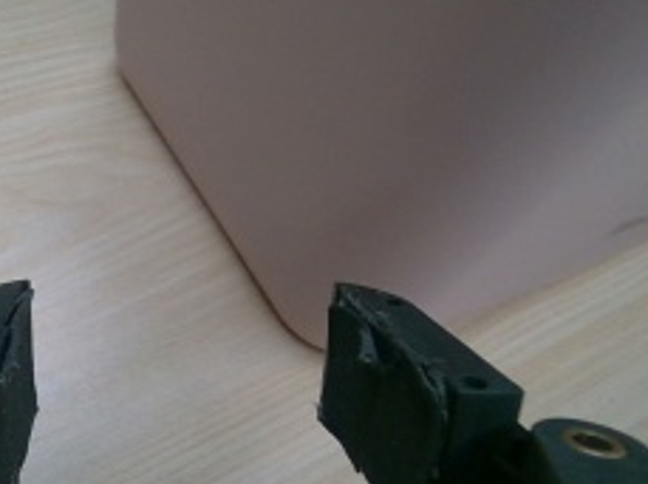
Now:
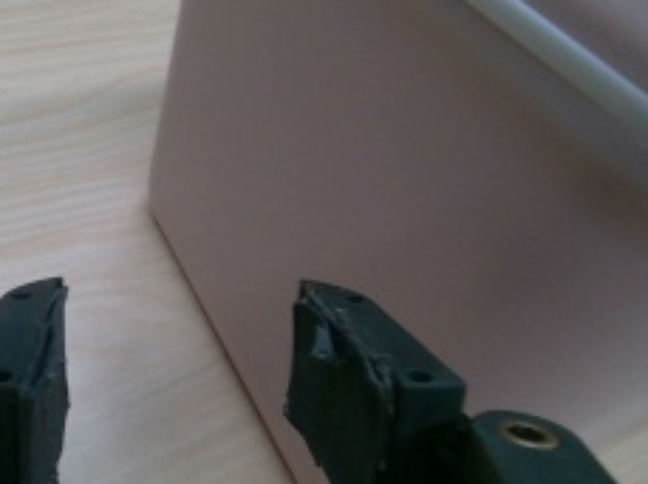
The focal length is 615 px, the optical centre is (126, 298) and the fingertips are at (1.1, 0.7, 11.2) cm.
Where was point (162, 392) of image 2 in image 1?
[138, 240]
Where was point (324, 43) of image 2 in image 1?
out of view
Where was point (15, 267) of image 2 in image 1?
out of view
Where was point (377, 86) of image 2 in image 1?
out of view
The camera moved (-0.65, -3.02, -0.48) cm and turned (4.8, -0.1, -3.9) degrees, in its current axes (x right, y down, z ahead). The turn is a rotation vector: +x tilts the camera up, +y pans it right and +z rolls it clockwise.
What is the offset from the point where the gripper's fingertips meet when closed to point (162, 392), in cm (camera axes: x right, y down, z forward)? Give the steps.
In image 1: (138, 240)
Lens distortion: small
Corrected for the turn = (138, 240) rotated by (-4.8, 0.1, 3.9) degrees = (141, 293)
Parallax in y = 293 - 392 = -99 px
Pixels from centre = 293 - 298 = -5 px
Depth = (focal length * move down - pixels from centre * move ahead) / parallax = (615 * (-3.02) - (-5) * (-0.48)) / (-99) = (-1857.3 - 2.4) / (-99) = -1859.7 / (-99) = 18.8 cm
Right of the camera = (x - centre x) * depth / focal length = (162 - 126) * 18.8 / 615 = 1.1 cm
Down from the camera = (y - centre y) * depth / focal length = (392 - 298) * 18.8 / 615 = 2.9 cm
Offset = (right, down, depth) - fingertips = (1.1, 2.9, 18.8) - (1.1, 0.7, 11.2) = (0.0, 2.2, 7.6) cm
If I closed now, would that point be between the fingertips? no
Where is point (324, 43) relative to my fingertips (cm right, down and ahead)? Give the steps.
In image 1: out of view, so can't triangulate
Estimated depth: about 11.3 cm
Right of the camera = (x - centre x) * depth / focal length = (324 - 126) * 11.3 / 615 = 3.6 cm
Down from the camera = (y - centre y) * depth / focal length = (43 - 298) * 11.3 / 615 = -4.7 cm
Offset = (right, down, depth) - fingertips = (3.6, -4.7, 11.3) - (1.1, 0.7, 11.2) = (2.5, -5.4, 0.1) cm
If I closed now, would that point be between the fingertips? no
